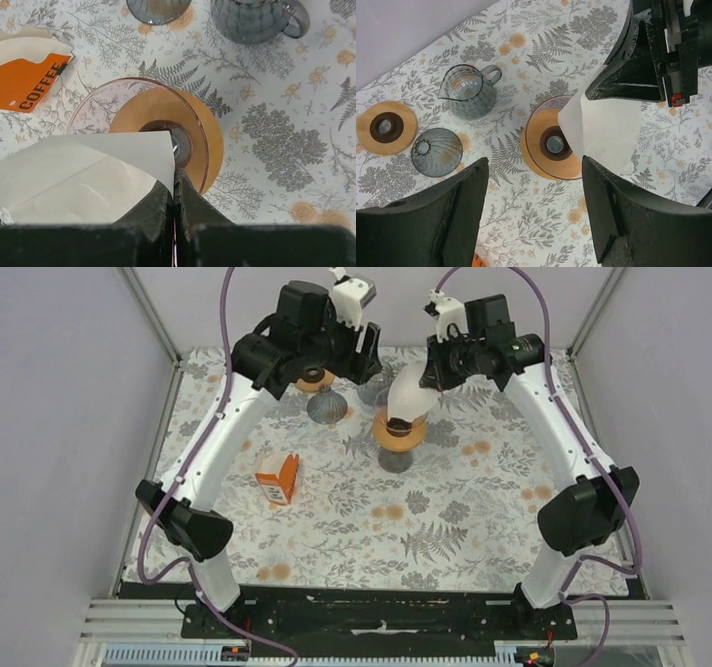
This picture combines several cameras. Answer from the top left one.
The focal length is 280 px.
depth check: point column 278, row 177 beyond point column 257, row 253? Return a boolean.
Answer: True
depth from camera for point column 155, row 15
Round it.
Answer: 0.42 metres
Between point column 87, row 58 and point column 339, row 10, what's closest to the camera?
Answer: Point column 339, row 10
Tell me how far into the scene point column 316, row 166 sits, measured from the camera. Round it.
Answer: 0.37 metres
